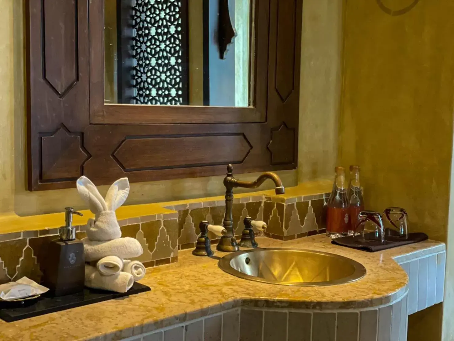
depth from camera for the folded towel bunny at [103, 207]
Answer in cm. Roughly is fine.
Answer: roughly 205 centimetres
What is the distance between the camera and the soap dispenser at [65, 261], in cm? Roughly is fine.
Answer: roughly 198 centimetres
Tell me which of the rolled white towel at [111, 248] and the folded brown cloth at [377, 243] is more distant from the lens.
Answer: the folded brown cloth
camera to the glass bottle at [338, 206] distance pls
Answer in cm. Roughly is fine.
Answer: roughly 271 centimetres
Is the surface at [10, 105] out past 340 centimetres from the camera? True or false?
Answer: false
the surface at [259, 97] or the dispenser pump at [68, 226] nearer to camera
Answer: the dispenser pump at [68, 226]
